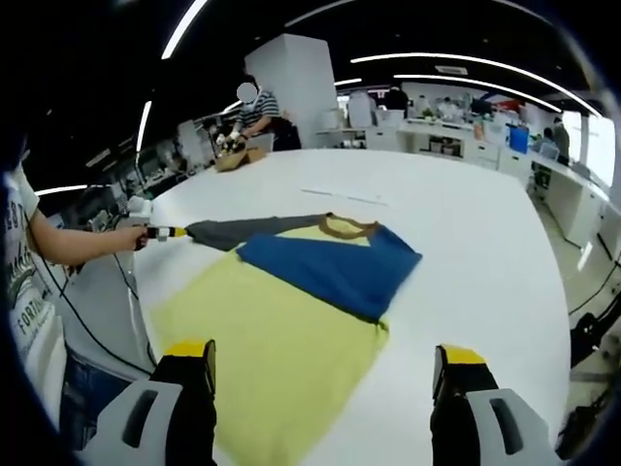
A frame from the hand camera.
**Range to the spot at [324, 425]? Round it.**
In camera coordinates, the spot at [324, 425] has a depth of 15 centimeters.

**Range to the spot at [349, 363]? Round it.**
In camera coordinates, the spot at [349, 363] has a depth of 20 centimeters.

**Range to the spot at [156, 341]? Round it.**
In camera coordinates, the spot at [156, 341] has a depth of 24 centimeters.

**Range to the spot at [266, 216]? Round it.**
In camera coordinates, the spot at [266, 216] has a depth of 53 centimeters.

**Range to the spot at [412, 218]? Round it.**
In camera coordinates, the spot at [412, 218] has a depth of 41 centimeters.

